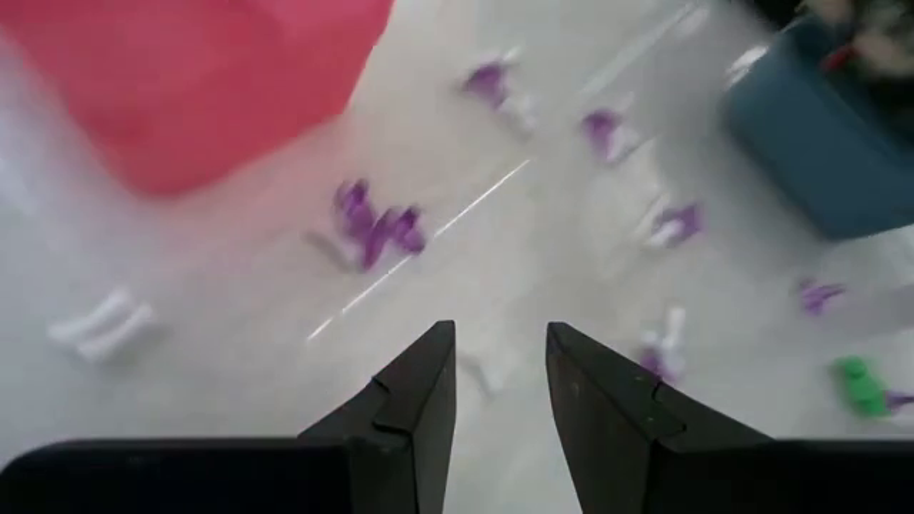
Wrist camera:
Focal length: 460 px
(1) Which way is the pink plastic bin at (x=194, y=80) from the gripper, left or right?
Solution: left
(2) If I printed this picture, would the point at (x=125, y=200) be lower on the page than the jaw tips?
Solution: no
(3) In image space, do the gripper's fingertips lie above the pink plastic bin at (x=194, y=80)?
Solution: no
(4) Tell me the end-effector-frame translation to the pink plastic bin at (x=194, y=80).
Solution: left 3.5 inches, up 2.3 inches, forward 2.0 inches
